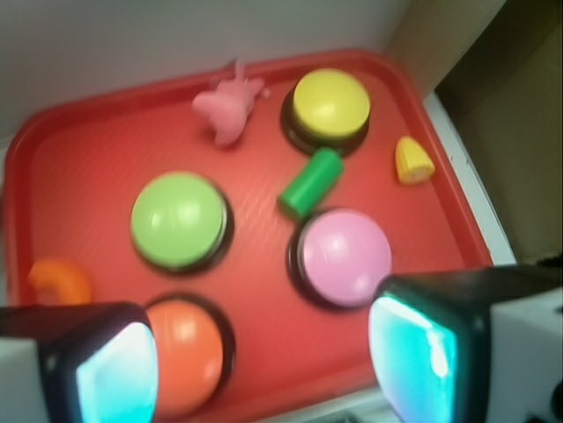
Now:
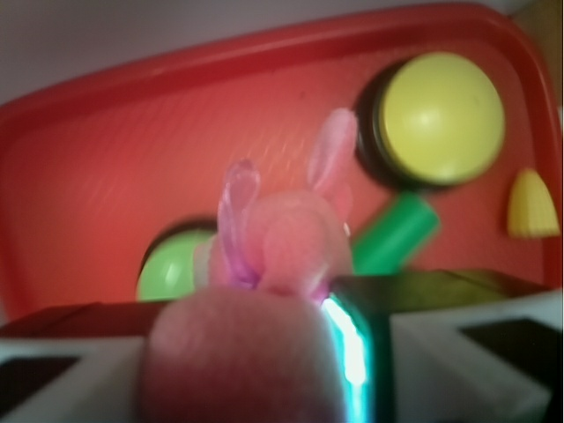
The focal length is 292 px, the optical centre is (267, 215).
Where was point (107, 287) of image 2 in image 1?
[103, 236]
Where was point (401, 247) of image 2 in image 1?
[318, 179]
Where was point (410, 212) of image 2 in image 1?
[321, 157]
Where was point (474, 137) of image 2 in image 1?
[350, 107]
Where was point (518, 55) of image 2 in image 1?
[383, 73]
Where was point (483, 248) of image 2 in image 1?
[385, 192]
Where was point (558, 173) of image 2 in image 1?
[426, 136]
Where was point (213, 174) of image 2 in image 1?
[190, 151]
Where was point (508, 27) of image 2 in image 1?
[373, 57]
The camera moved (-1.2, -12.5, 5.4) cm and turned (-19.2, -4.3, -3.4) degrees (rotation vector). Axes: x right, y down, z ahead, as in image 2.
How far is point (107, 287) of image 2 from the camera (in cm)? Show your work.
In image 1: (103, 236)
Lens distortion: small
With the camera's turn undone = (103, 236) rotated by (19.2, 4.3, 3.4) degrees = (127, 128)
Parallax in y = 128 - 287 = -159 px
Pixels from centre = 128 - 215 = -87 px
Depth = (focal length × move down - pixels from centre × move ahead) / parallax = (292 × (-12.5) - (-87) × 5.4) / (-159) = (-3650 - (-469.8)) / (-159) = -3180.2 / (-159) = 20.0 cm
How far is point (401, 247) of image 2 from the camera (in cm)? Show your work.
In image 1: (318, 179)
Lens distortion: small
With the camera's turn undone = (318, 179) rotated by (19.2, 4.3, 3.4) degrees = (353, 74)
Parallax in y = 74 - 247 = -173 px
Pixels from centre = 74 - 215 = -141 px
Depth = (focal length × move down - pixels from centre × move ahead) / parallax = (292 × (-12.5) - (-141) × 5.4) / (-173) = (-3650 - (-761.4)) / (-173) = -2888.6 / (-173) = 16.7 cm
